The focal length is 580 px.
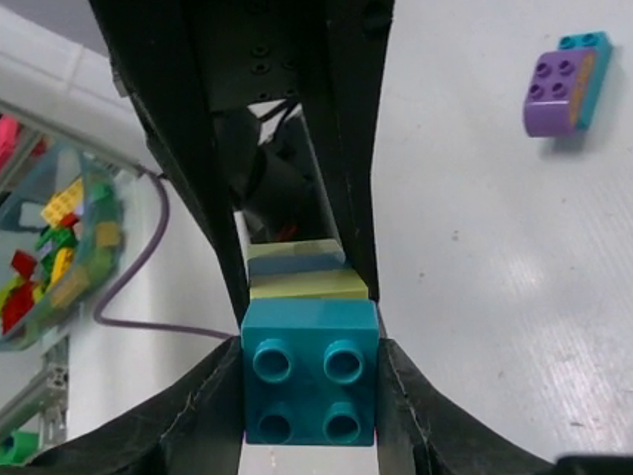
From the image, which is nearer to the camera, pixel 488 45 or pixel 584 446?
pixel 584 446

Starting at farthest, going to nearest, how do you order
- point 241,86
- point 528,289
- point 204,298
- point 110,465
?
1. point 204,298
2. point 528,289
3. point 241,86
4. point 110,465

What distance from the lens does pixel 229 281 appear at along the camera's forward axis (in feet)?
0.533

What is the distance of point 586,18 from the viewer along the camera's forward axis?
1.408 feet

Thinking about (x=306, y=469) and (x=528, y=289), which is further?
(x=306, y=469)

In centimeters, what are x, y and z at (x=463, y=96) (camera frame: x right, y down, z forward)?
(12.2, -11.6, 48.7)

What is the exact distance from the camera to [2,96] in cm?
42.2

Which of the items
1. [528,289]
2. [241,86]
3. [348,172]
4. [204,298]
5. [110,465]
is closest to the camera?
[110,465]

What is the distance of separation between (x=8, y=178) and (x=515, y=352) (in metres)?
1.241

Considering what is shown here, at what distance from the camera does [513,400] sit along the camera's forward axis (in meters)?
0.364

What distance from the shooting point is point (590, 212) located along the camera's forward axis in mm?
374

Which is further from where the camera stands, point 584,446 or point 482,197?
point 482,197

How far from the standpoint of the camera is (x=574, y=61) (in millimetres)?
381

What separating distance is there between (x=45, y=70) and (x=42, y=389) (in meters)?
0.524

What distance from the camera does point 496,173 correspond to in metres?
0.437

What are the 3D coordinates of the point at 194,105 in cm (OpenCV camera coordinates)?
(-2.9, -3.1, 14.1)

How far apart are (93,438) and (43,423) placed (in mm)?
836

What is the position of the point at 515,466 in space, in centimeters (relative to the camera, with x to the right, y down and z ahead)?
(2.4, 2.8, 6.9)

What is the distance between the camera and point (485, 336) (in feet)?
1.293

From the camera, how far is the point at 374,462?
1.365 ft

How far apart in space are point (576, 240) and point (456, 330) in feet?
0.335

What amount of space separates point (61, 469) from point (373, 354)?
79 millimetres

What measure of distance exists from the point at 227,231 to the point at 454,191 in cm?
33.3
